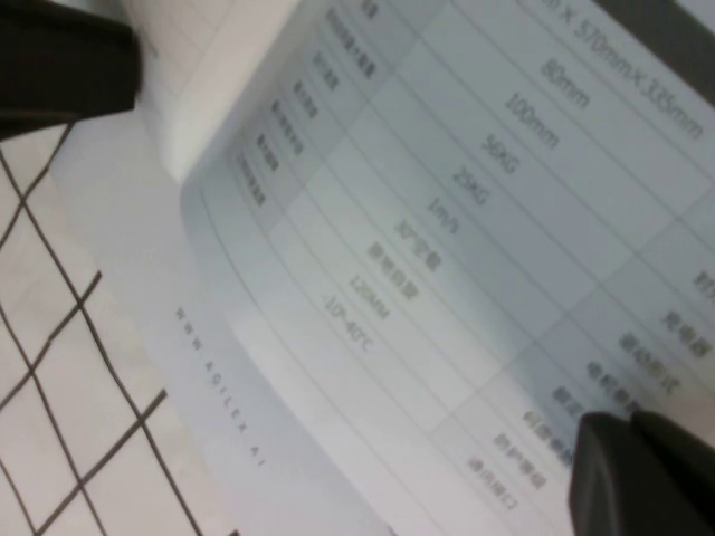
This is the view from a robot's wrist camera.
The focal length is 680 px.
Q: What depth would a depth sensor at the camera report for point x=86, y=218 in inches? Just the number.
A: 9.3
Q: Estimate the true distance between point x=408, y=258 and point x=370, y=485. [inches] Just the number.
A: 2.2
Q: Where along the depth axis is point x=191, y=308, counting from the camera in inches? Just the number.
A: 8.2
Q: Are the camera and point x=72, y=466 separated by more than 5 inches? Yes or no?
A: yes
